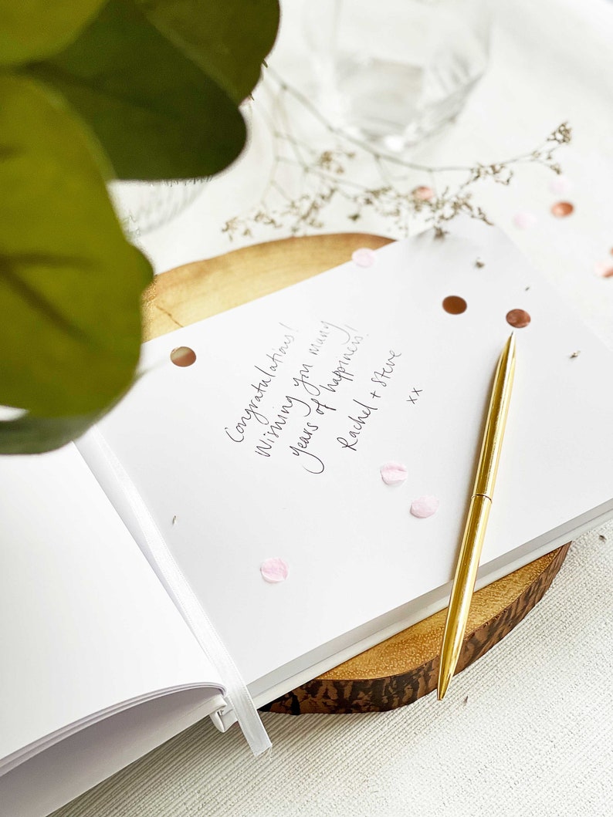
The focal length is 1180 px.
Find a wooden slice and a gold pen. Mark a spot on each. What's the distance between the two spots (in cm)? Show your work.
Wooden slice: at (418, 641), depth ≈ 40.4 cm
Gold pen: at (476, 515), depth ≈ 40.3 cm
Offset in the image plane ≈ 4.7 cm
Depth offset = 40.4 - 40.3 = 0.1 cm
Total distance = sqrt(offset in the image plane^2 + depth offset^2) = sqrt(4.7^2 + 0.1^2) = 4.7 cm
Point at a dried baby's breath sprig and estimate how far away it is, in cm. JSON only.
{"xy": [362, 175], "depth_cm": 56.4}
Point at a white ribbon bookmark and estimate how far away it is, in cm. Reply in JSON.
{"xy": [185, 603], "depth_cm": 38.7}
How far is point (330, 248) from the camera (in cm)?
50.1
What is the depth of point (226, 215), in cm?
54.3
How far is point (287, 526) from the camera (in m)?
0.404
